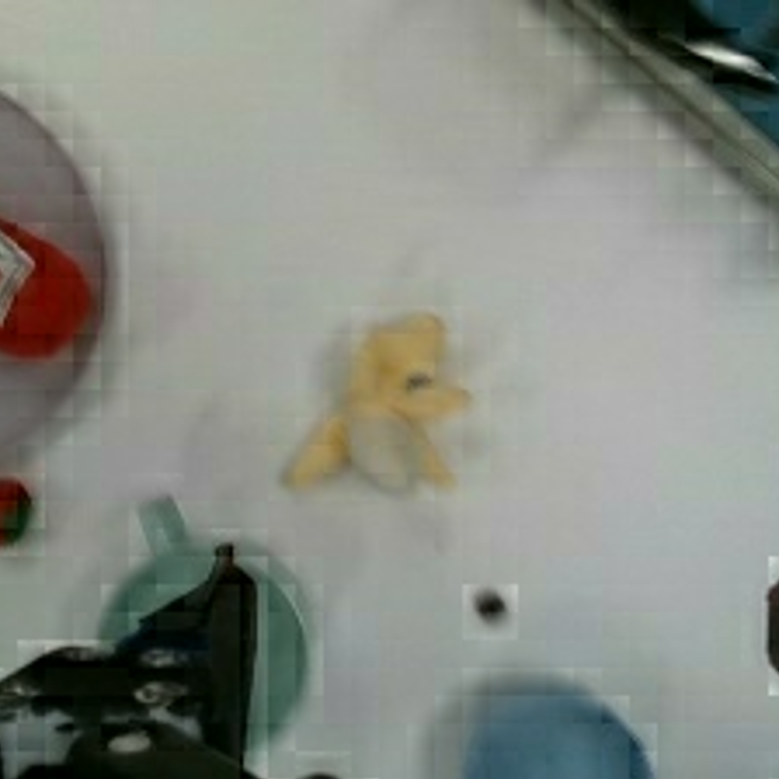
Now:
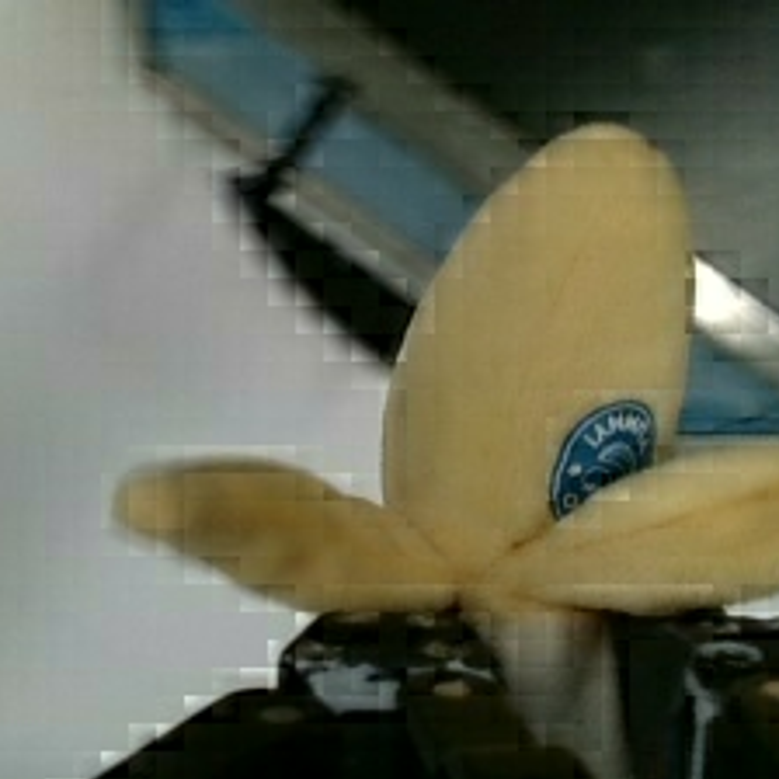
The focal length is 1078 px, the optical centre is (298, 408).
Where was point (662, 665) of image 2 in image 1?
on the gripper
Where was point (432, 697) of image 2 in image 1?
on the gripper
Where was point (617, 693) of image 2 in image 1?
moved
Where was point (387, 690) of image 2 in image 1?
on the gripper
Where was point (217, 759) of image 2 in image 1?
on the gripper
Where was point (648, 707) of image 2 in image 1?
on the gripper
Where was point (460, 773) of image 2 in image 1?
on the gripper
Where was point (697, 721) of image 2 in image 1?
on the gripper
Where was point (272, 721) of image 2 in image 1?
on the gripper
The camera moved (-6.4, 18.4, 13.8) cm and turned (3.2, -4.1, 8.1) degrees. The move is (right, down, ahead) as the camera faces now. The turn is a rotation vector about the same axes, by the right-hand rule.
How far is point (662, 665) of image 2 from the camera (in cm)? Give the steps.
In image 1: it moves with the camera, so can't triangulate
Estimated depth ≈ 14.1 cm
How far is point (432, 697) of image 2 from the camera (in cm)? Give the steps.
In image 1: it moves with the camera, so can't triangulate
Estimated depth ≈ 11.4 cm
